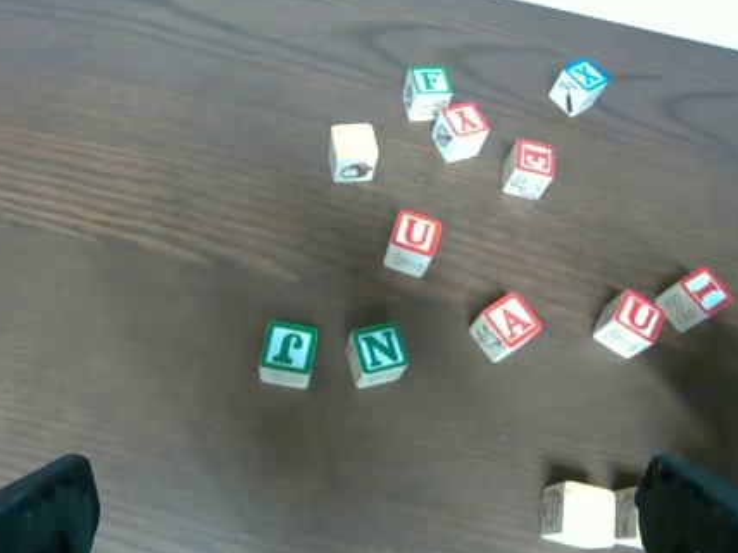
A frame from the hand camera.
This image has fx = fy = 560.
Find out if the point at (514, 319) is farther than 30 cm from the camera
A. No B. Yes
B
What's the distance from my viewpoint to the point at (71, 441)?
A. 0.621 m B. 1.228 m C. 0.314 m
C
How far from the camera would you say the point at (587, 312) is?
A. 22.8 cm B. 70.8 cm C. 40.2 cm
C
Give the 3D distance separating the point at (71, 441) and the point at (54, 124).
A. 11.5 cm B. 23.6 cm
B
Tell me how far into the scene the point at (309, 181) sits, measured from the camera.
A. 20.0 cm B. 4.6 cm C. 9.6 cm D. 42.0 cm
D
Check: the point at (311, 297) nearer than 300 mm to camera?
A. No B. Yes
A
